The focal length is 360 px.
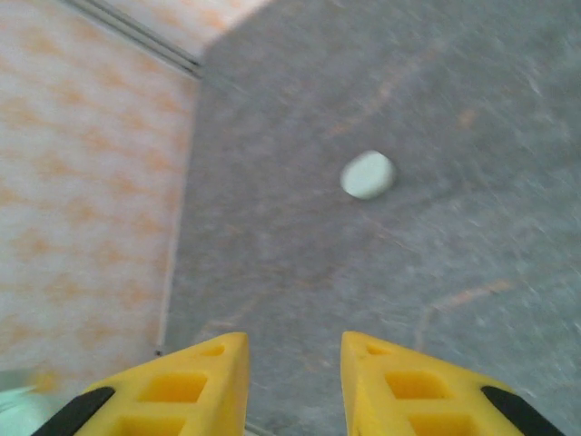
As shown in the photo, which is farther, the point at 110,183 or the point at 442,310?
the point at 110,183

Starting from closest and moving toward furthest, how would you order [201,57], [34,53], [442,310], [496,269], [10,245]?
[496,269] < [442,310] < [10,245] < [34,53] < [201,57]

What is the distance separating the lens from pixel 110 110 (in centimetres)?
71.8

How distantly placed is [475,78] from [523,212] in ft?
0.490

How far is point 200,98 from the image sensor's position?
760 mm

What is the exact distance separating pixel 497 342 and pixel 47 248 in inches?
26.87

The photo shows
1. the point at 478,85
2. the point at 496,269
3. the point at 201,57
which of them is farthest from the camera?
the point at 201,57

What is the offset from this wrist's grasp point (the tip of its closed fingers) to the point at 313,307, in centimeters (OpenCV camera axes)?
(2.4, 7.9, 34.7)

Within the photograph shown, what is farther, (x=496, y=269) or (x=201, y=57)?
(x=201, y=57)

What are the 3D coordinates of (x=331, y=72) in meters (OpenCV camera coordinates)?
(0.054, -0.204, 0.507)

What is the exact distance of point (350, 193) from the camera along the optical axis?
0.410m

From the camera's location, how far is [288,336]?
45.8cm

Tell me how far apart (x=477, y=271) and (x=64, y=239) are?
2.163 ft

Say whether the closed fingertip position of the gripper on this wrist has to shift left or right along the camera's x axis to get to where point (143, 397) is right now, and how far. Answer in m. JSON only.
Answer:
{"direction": "left", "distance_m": 0.027}

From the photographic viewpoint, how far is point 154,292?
0.746 m

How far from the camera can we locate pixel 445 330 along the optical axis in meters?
0.332

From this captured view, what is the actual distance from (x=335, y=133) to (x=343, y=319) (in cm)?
24.0

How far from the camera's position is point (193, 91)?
0.870 meters

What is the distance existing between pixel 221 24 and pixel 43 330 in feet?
2.199

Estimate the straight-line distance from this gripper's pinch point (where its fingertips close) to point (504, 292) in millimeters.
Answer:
283

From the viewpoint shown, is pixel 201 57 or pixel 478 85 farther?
pixel 201 57

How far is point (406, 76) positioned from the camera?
1.379ft

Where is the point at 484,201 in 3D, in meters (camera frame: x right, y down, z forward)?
(0.180, -0.013, 0.333)

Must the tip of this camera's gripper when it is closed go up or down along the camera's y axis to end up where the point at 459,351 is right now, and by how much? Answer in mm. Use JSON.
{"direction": "down", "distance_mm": 88}

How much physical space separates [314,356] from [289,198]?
0.214 metres

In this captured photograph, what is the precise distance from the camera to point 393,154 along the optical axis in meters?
0.410

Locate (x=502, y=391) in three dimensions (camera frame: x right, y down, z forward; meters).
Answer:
(0.037, 0.031, 0.062)
